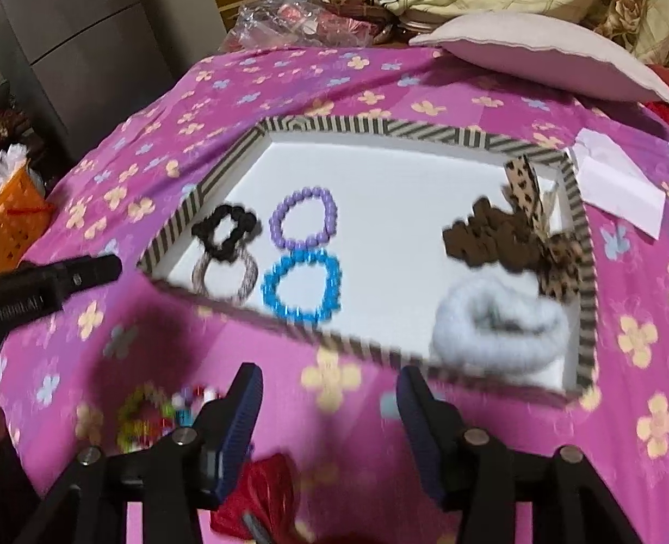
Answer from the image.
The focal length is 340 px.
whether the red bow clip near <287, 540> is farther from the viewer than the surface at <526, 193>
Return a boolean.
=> false
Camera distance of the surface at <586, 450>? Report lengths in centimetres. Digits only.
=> 13.7
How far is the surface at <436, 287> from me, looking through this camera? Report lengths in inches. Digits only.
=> 8.9
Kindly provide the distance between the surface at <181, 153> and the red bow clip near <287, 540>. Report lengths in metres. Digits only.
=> 0.436
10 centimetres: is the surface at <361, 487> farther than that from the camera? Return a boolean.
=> true
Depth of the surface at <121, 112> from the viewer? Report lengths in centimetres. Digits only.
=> 105.0
